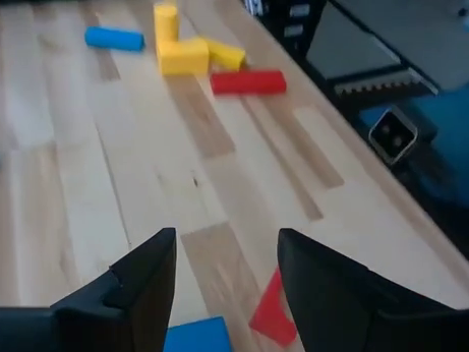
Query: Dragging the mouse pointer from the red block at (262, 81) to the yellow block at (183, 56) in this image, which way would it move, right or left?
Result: left
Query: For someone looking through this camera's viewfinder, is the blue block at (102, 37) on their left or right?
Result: left
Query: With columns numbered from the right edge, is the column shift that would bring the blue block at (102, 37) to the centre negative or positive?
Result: negative
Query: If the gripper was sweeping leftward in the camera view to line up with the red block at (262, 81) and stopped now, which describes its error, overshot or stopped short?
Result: overshot
